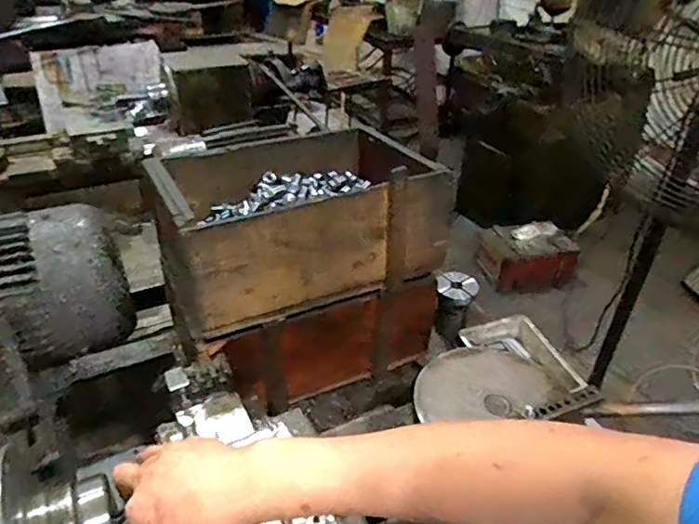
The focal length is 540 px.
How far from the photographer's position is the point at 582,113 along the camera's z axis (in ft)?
6.886

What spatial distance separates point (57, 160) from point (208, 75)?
0.386 meters

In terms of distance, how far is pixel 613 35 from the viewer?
1973 mm

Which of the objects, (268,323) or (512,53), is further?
(512,53)

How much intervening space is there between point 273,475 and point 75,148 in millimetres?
1022

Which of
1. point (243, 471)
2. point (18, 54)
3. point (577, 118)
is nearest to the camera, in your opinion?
point (243, 471)

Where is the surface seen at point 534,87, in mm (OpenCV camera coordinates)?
(782, -738, 2295)

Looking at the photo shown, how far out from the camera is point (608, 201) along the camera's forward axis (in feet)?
8.706

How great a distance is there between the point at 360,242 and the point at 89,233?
32.9 centimetres

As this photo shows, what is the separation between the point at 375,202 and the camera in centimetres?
67.6

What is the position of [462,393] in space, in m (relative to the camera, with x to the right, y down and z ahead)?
(0.134, 0.156, 0.642)

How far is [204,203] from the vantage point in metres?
0.799

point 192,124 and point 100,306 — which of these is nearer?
point 100,306

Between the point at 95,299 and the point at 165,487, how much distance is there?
1.162 ft

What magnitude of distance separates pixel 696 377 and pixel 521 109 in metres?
1.237

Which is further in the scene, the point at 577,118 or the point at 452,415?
the point at 577,118

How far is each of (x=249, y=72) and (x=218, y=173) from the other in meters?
0.610

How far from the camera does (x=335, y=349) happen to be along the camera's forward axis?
802mm

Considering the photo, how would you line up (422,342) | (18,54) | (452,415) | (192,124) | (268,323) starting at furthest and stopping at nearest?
(18,54)
(192,124)
(422,342)
(268,323)
(452,415)

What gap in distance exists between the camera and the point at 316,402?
79.8cm

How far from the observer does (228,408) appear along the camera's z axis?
0.584m

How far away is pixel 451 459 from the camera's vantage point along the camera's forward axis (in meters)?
0.324

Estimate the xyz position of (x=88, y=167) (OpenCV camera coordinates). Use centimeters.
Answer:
(-53.9, -19.5, 111.9)
